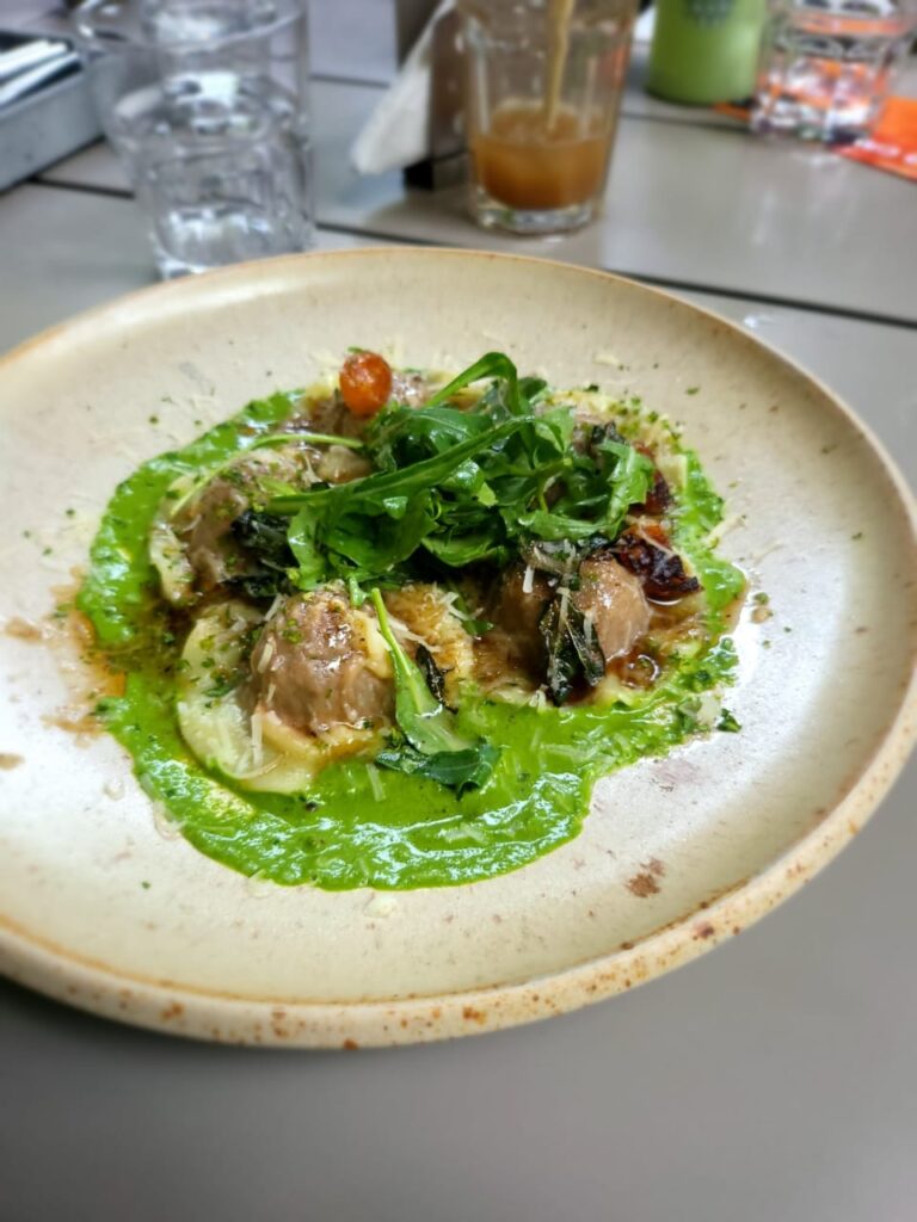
Measured in 3D, the distance from the brown liquid in glass at <541, 156> to the browned meat dumpling at <321, 665> is 12.1 inches.
Edge to edge, the brown liquid in glass spans 2.3 inches.
To grasp the browned meat dumpling at <321, 665>, the gripper must open about 1.5 inches.
